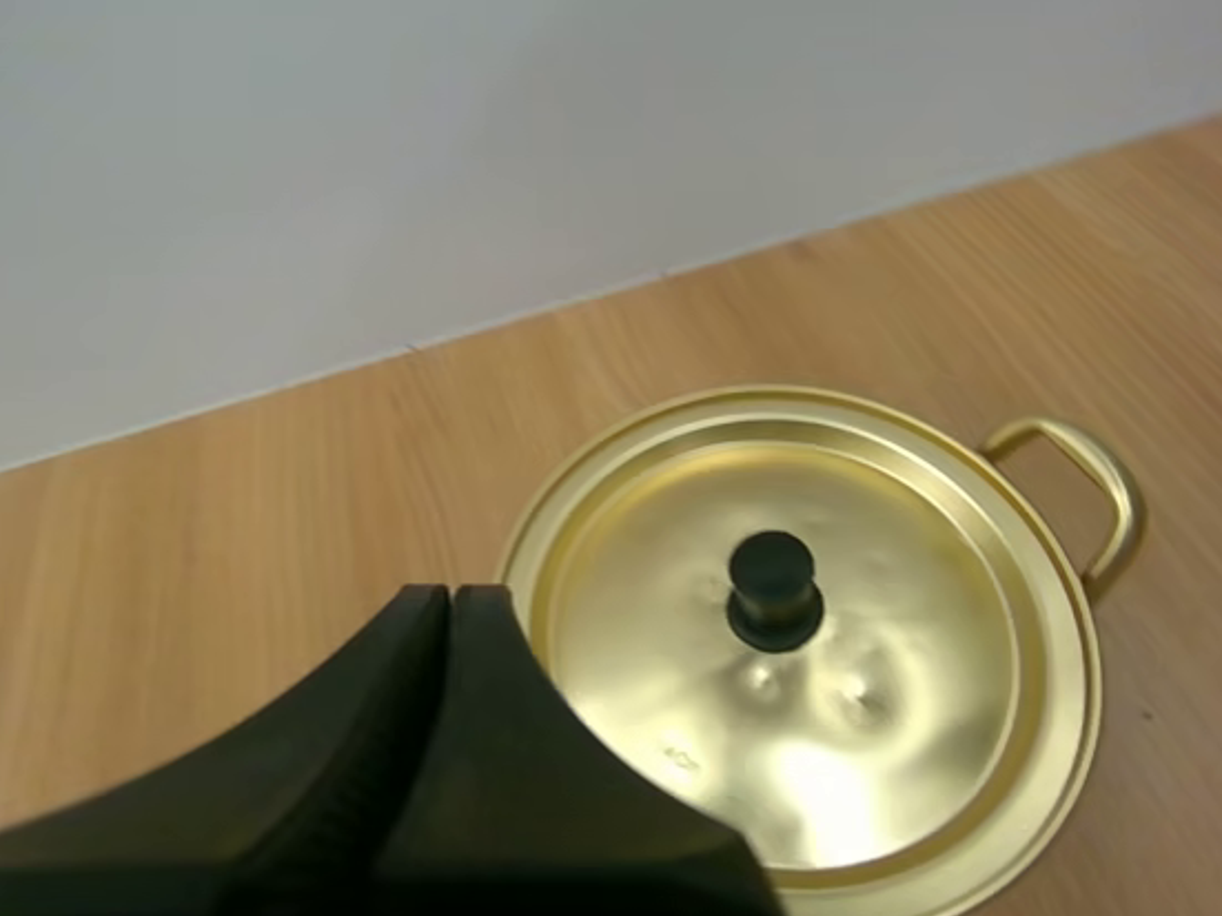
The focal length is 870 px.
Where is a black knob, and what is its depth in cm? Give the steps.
Location: (777, 604)
Opposite edges: (775, 533), (775, 650)
Apparent size = 650 - 533 = 117 px
Actual size: about 3.4 cm
Distance from the camera = focal length * actual size / apparent size = 870 * 3.4 / 117 = 25.3 cm
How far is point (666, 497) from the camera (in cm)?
29.4
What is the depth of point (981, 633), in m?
0.243
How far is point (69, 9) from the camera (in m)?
0.305
